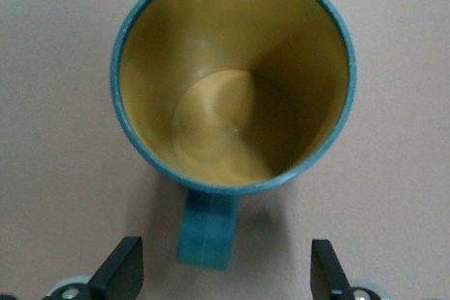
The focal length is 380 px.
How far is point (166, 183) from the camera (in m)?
0.207
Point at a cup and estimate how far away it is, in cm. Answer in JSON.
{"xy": [233, 76], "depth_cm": 22.1}
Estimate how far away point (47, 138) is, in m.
0.209
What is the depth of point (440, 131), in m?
0.222
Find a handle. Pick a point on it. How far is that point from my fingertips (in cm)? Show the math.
Where the fingertips would meet: pixel (226, 266), depth: about 16.4 cm
Handle: pixel (209, 216), depth: about 12.5 cm
Ahead = object depth - fingertip depth = 12.5 - 16.4 = -3.9 cm
Right of the fingertips: about -0.3 cm
Down from the fingertips: about -3.2 cm
Total distance = sqrt(ahead^2 + right^2 + down^2) = sqrt((-3.9)^2 + (-0.3)^2 + (-3.2)^2) = 5.1 cm
